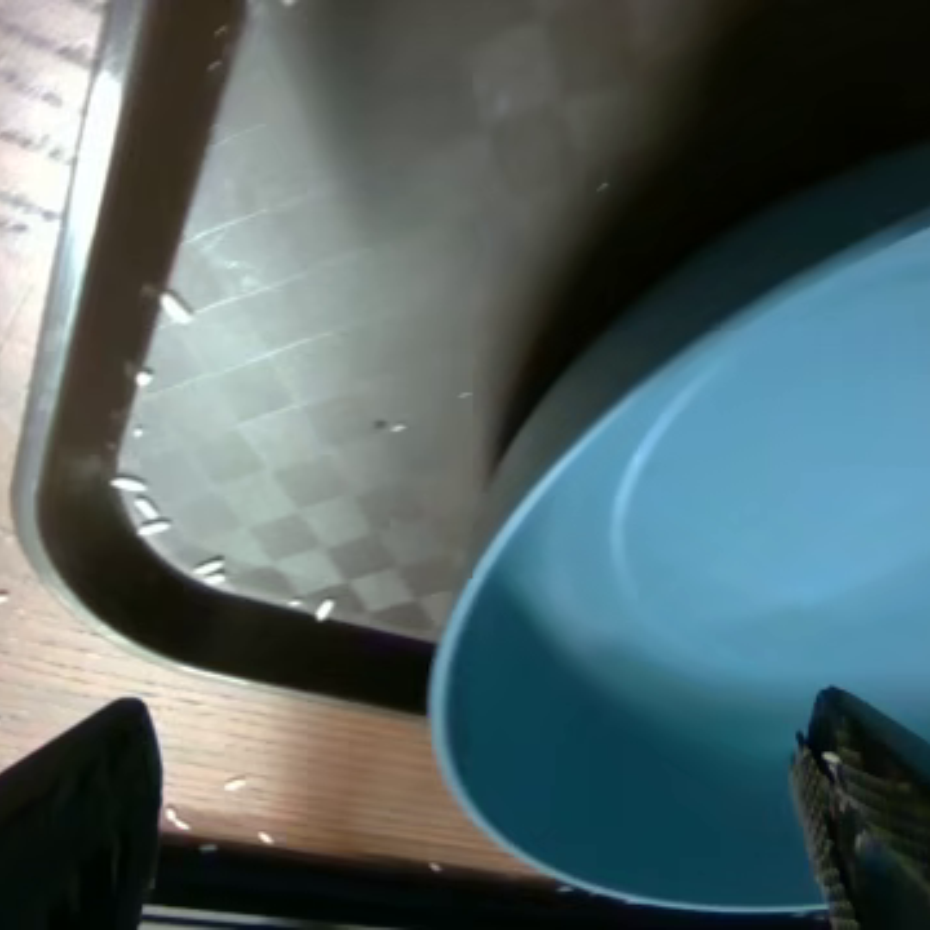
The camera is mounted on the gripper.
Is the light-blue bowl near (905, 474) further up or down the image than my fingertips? up
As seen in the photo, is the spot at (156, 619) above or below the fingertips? above
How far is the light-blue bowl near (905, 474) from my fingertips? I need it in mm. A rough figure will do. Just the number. 138
